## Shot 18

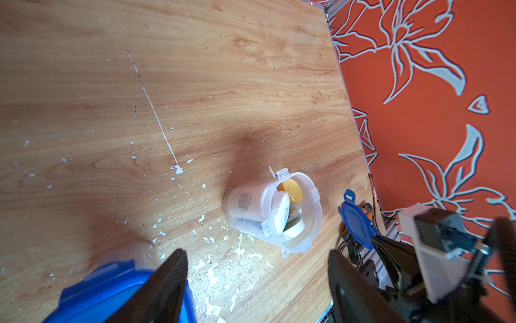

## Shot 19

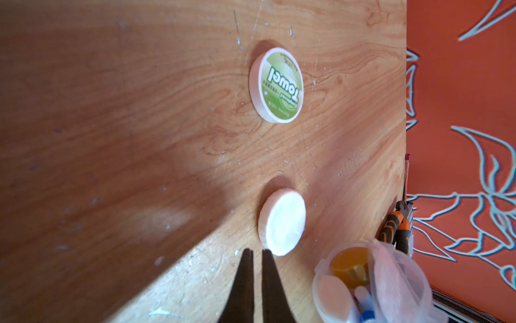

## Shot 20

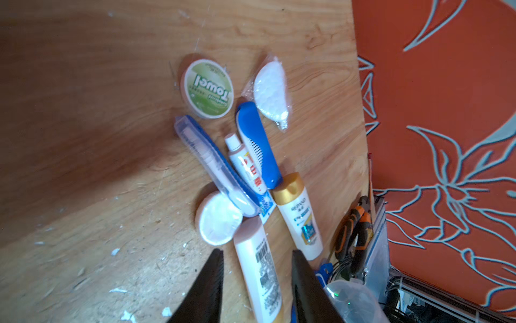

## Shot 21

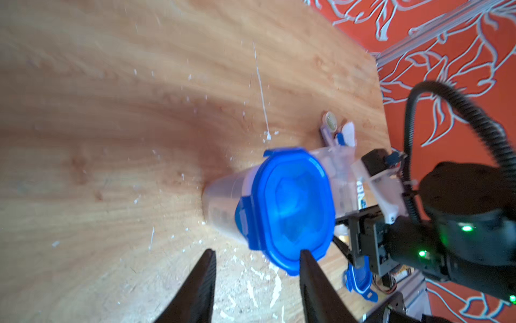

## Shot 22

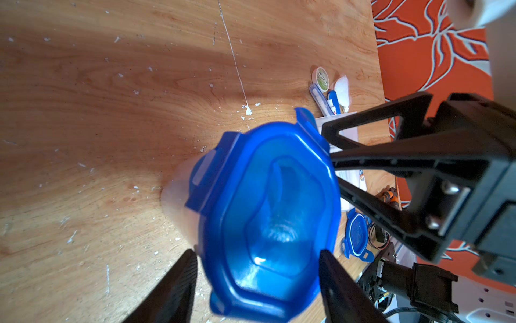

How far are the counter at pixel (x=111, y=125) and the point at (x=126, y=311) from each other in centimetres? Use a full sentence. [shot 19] The point at (x=126, y=311) lies at a distance from the counter at pixel (x=111, y=125) of about 8 centimeters.
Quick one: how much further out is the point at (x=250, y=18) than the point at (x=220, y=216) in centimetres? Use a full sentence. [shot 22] The depth of the point at (x=250, y=18) minus the depth of the point at (x=220, y=216) comes out to 19 centimeters.
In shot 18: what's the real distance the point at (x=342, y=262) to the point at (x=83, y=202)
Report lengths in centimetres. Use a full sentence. The distance from the point at (x=342, y=262) to the point at (x=83, y=202) is 27 centimeters.
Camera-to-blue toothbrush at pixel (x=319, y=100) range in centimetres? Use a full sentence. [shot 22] The photo places the blue toothbrush at pixel (x=319, y=100) at a depth of 34 centimeters.
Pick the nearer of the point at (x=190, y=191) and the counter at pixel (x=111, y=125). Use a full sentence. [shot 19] The point at (x=190, y=191) and the counter at pixel (x=111, y=125) differ in depth, and the closer of them is the counter at pixel (x=111, y=125).
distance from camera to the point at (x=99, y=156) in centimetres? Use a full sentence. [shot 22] From where the picture was taken, the point at (x=99, y=156) is about 15 centimeters away.
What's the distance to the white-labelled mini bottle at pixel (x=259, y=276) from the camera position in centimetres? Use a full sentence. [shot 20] The camera depth at the white-labelled mini bottle at pixel (x=259, y=276) is 18 centimeters.
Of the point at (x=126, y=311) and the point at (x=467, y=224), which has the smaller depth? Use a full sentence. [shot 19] Checking the point at (x=126, y=311) against the point at (x=467, y=224), the one with less depth is the point at (x=126, y=311).
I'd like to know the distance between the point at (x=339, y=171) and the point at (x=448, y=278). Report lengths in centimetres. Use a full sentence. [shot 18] A string stretched from the point at (x=339, y=171) to the point at (x=448, y=278) would measure 31 centimeters.
